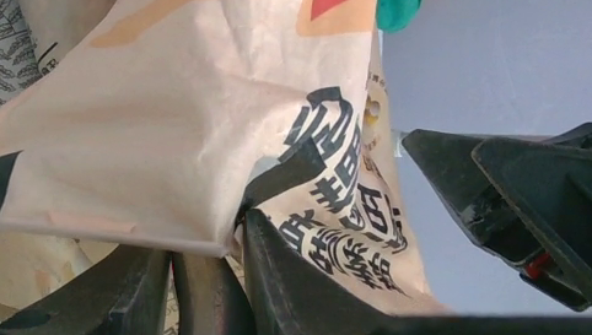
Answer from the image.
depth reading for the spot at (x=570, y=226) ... 22.9 centimetres.
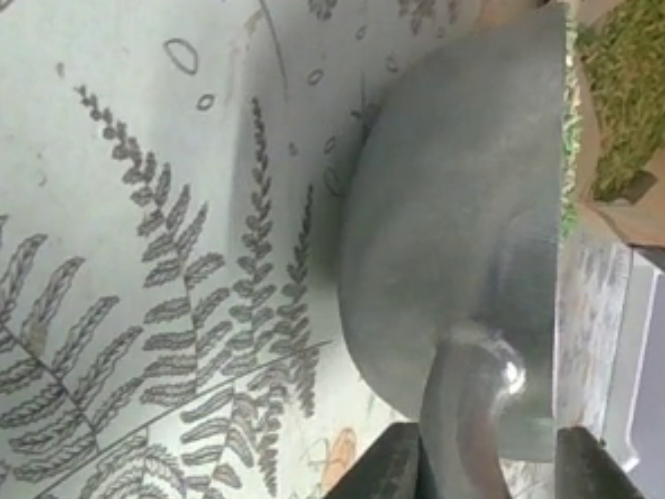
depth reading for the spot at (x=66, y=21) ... 12.3 centimetres.
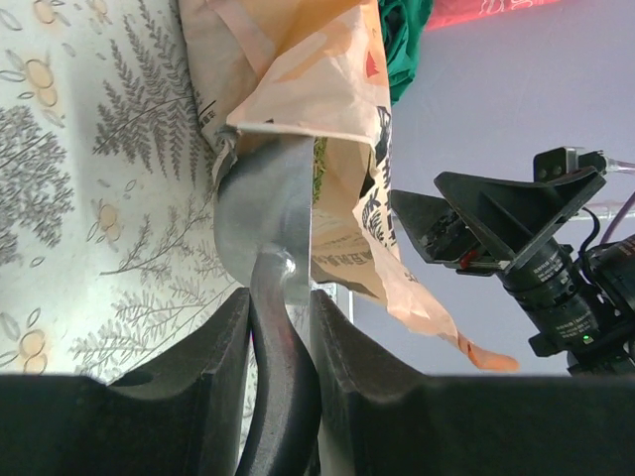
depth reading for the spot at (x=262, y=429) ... 9.4 centimetres.
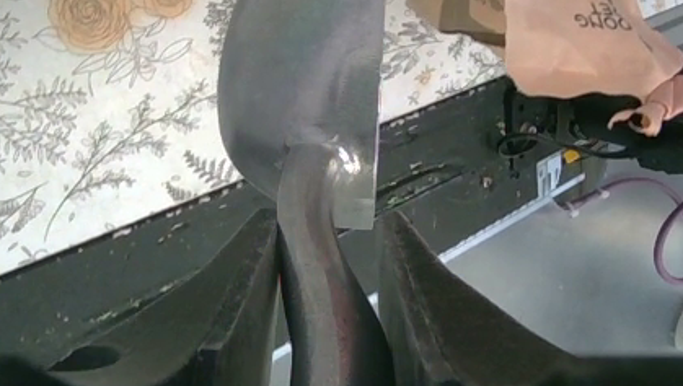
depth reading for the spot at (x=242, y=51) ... 16.1 centimetres.
